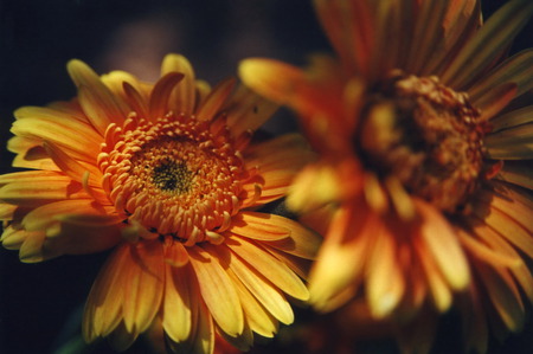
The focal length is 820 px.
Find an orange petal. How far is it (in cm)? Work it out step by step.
Pixel: (106, 297)
Edge pixels: (91, 341), (123, 245)
Span in the image = √((123 − 91)² + (341 − 245)²) = 101 px
True span ≈ 2.6 cm
Depth = focal length × true span ÷ span in the image = 820 × 2.6 ÷ 101 = 21.1 cm
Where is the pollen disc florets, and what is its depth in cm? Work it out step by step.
Pixel: (173, 175)
Edge pixels: (103, 146), (239, 204)
Span in the image = √((239 − 103)² + (204 − 146)²) = 148 px
True span ≈ 4.1 cm
Depth = focal length × true span ÷ span in the image = 820 × 4.1 ÷ 148 = 22.7 cm
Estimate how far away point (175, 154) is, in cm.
23.7
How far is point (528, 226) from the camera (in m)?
0.216
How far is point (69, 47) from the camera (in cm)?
26.5
